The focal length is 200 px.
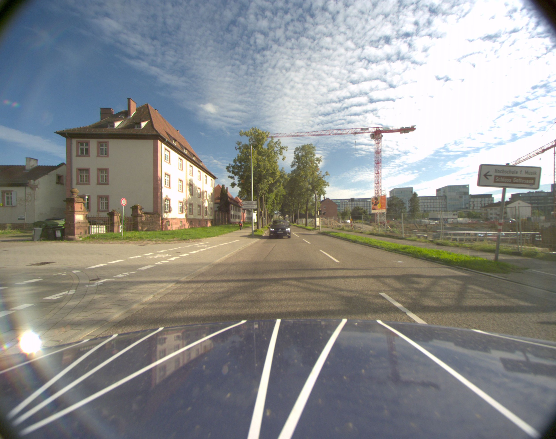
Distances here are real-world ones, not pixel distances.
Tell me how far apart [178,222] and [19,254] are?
1962 cm

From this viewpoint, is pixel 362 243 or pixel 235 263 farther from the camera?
pixel 362 243

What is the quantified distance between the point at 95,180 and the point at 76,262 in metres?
22.4

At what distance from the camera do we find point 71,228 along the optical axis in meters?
13.6

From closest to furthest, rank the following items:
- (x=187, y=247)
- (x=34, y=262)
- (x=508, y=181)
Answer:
1. (x=508, y=181)
2. (x=34, y=262)
3. (x=187, y=247)

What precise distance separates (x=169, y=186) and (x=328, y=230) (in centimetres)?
2280

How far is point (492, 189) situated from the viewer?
20.2 feet

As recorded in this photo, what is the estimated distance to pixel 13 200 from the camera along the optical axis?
77.4 ft

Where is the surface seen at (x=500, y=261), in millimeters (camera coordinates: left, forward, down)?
(-8506, 7490, 1530)

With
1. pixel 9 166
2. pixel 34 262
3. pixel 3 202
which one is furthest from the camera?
pixel 9 166

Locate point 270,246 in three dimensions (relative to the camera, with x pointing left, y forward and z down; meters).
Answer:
(0.54, 12.03, 1.51)

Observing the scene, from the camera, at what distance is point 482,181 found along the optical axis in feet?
20.3

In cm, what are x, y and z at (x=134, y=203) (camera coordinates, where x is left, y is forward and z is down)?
(1748, 2361, -225)

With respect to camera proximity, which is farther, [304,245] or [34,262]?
[304,245]

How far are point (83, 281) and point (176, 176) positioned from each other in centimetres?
2588

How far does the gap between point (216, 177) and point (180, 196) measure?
17849 millimetres

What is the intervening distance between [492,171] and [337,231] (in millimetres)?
20418

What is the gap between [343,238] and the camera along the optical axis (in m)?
17.1

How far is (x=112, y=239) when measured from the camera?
14.5 metres

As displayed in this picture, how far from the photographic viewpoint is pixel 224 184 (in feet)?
197

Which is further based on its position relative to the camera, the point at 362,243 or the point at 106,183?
the point at 106,183

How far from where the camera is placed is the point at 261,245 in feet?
40.8

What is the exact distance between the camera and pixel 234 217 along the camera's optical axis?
225 feet
